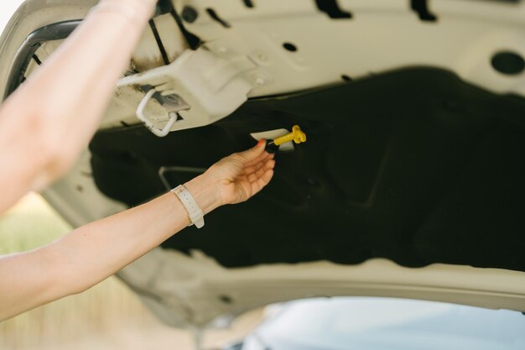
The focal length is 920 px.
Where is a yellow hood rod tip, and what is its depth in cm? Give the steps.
Position in the image: (285, 138)
Edge pixels: (266, 148), (304, 133)
Size in pixels = √((304 − 266)² + (148 − 133)²) = 41 px
True size ≈ 5.9 cm
Distance = focal length × true size / size in pixels = 920 × 5.9 / 41 = 132.4 cm
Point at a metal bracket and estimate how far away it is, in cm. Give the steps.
Position in the image: (195, 89)
Edge pixels: (138, 106), (256, 69)
Size in pixels = √((256 − 138)² + (106 − 69)²) = 124 px
True size ≈ 16.2 cm
Distance = focal length × true size / size in pixels = 920 × 16.2 / 124 = 120.2 cm
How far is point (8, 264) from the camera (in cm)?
122.6
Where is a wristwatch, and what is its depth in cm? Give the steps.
Position in the image: (189, 206)
Edge pixels: (178, 186), (202, 226)
Size in pixels = √((202 − 178)² + (226 − 186)²) = 47 px
True size ≈ 6.7 cm
Distance = focal length × true size / size in pixels = 920 × 6.7 / 47 = 131.1 cm
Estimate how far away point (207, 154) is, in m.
1.427
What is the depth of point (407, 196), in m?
1.346
